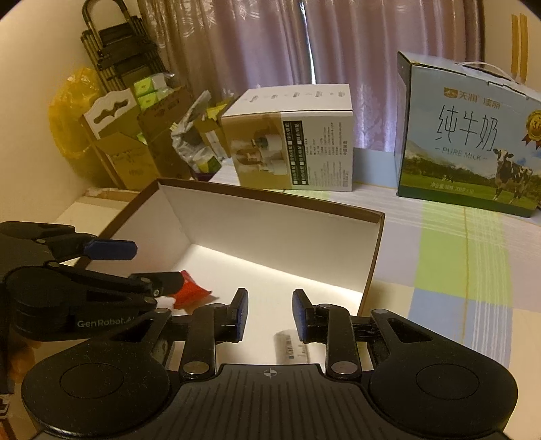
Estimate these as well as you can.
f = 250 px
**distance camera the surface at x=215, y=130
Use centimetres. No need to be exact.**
84 centimetres.

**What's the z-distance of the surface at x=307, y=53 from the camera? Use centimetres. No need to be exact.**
99 centimetres.

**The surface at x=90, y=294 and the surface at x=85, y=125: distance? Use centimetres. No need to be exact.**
123 centimetres.

